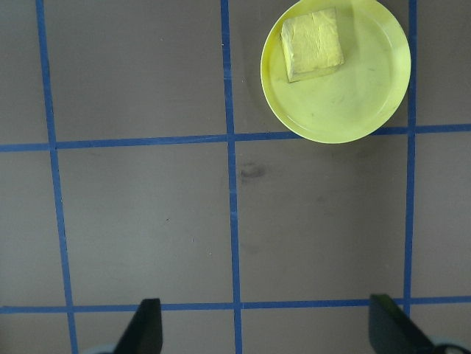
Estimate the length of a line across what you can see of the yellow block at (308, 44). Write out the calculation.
Physical span ≈ 6.8 cm
Edges: (282, 50), (339, 39)
Span in pixels = sqrt((339 - 282)^2 + (50 - 39)^2) = 58 px
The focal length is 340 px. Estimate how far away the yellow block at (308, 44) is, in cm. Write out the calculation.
Depth = focal length * physical span / span in pixels = 340 * 6.8 / 58 = 39.9 cm
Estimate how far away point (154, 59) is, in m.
0.44
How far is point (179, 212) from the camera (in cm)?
46.9
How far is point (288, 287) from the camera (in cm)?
47.8
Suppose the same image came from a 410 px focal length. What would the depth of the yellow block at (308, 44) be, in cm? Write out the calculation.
Depth = focal length * physical span / span in pixels = 410 * 6.8 / 58 = 48.1 cm
